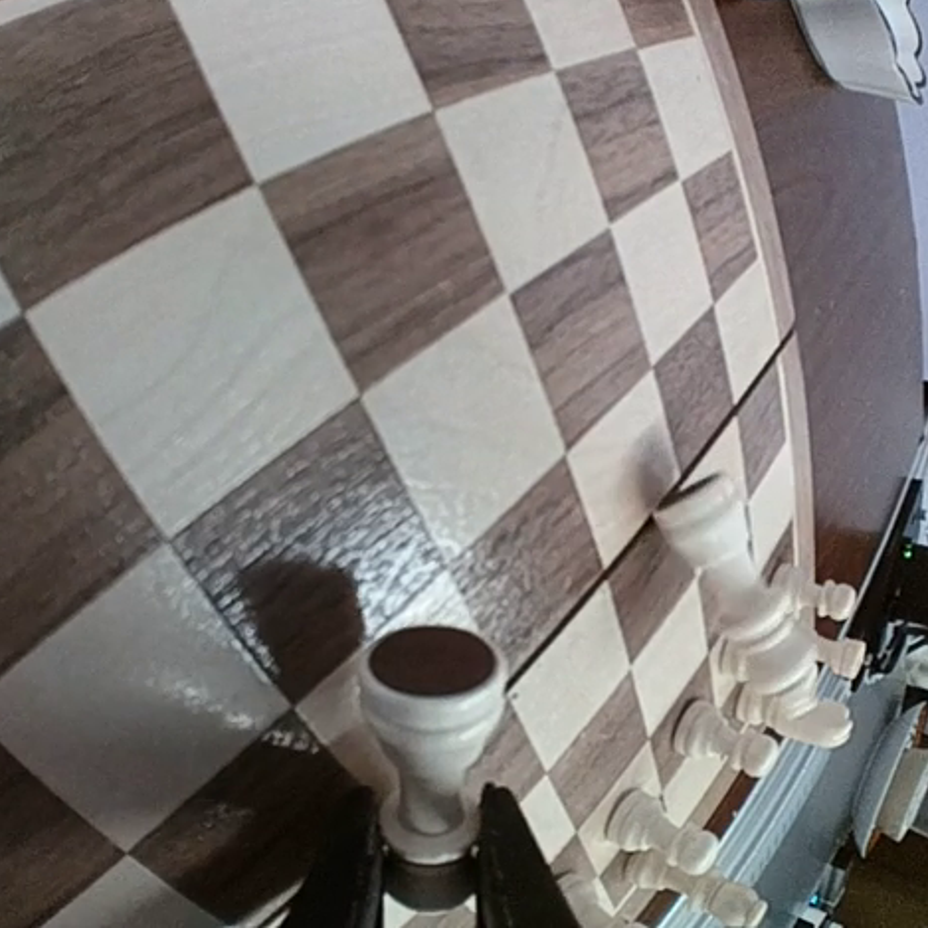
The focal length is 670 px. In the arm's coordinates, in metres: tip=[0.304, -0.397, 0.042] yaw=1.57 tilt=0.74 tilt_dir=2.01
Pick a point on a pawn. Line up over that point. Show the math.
Pawn: pixel (640, 828)
Where the gripper would land: (431, 818)
Gap right in the image ≈ 0.070 m
Gap up in the image ≈ -0.041 m
Image right, in the arm's axes = (cos(yaw), sin(yaw)) = (cos(1.57), sin(1.57)) = (0.001, 1.000)
Image up, in the arm's axes = (-sin(yaw), cos(yaw)) = (-1.000, 0.001)
Move = gap right * image right + gap up * image up = 0.070 * (0.001, 1.000) + (-0.041) * (-1.000, 0.001) = (0.041, 0.070) m
Target = tip + move = (0.304, -0.397) + (0.041, 0.070) = (0.345, -0.327) m
Length of the move = sqrt(0.041^2 + 0.070^2) = 0.081 m
Lined up before moving (within 0.02 m)? 0.081 >= 0.02, so no
